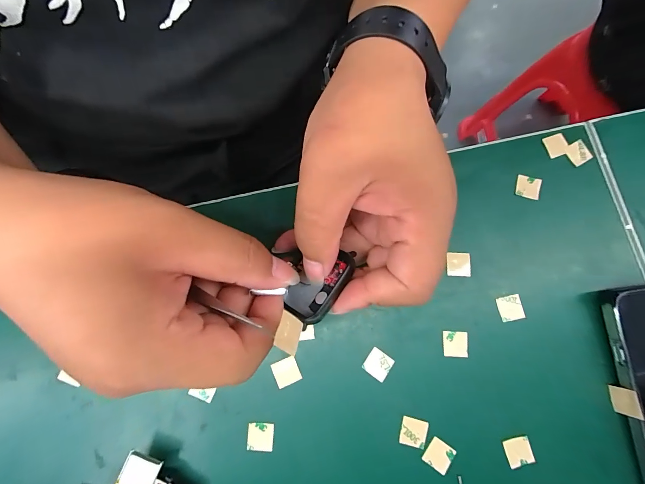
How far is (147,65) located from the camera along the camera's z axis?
0.656ft

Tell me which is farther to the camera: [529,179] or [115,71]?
[529,179]

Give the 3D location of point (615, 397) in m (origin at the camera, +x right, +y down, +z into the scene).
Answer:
(0.177, 0.094, 0.191)

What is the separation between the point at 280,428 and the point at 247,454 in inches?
0.95

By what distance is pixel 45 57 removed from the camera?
0.599 ft

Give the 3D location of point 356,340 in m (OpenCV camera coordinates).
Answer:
(0.022, 0.062, 0.200)

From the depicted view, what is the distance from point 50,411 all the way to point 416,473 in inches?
8.86

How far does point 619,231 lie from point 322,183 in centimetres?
21.2

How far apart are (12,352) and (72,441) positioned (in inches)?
2.76

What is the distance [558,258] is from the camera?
0.208m

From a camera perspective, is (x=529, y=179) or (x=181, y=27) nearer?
(x=181, y=27)

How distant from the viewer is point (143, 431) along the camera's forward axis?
192 mm

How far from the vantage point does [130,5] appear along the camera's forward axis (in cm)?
17.5

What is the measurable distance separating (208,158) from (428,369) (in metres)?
0.249

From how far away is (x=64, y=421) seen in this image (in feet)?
0.638

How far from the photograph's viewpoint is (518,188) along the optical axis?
217 mm

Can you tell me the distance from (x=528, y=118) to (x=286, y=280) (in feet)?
3.879

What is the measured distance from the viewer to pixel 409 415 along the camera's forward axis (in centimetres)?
19.1

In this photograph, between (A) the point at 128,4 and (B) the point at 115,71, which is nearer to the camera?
(A) the point at 128,4

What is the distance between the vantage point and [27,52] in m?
0.178

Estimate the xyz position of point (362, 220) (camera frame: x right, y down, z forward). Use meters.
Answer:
(0.023, -0.012, 0.180)
